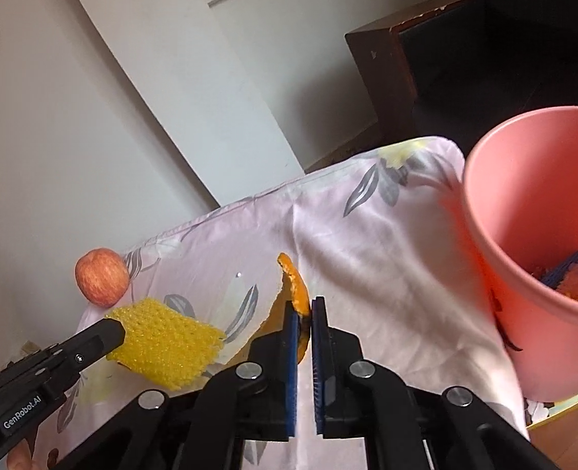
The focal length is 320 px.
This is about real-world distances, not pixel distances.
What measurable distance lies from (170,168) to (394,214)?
2.712ft

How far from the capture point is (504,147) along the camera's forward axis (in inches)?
8.70

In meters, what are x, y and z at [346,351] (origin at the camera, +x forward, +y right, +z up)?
(0.090, 0.017, -0.035)

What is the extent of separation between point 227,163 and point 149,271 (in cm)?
53.7

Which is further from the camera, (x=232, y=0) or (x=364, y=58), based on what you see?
(x=232, y=0)

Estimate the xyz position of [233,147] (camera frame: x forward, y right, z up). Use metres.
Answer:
(0.861, -0.158, 0.247)

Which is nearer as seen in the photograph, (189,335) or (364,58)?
(189,335)

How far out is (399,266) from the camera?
0.693 feet

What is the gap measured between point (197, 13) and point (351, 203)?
2.318ft

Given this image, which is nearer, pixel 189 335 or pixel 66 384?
pixel 66 384

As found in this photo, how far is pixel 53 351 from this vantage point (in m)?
0.15

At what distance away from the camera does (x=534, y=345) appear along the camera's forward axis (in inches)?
6.28

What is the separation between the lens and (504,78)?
55.9 centimetres

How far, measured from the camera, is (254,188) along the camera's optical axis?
0.94 m

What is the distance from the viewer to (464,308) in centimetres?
16.3

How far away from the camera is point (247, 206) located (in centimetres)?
37.0

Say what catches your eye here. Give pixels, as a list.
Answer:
- net [171, 340]

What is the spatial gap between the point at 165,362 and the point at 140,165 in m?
0.85
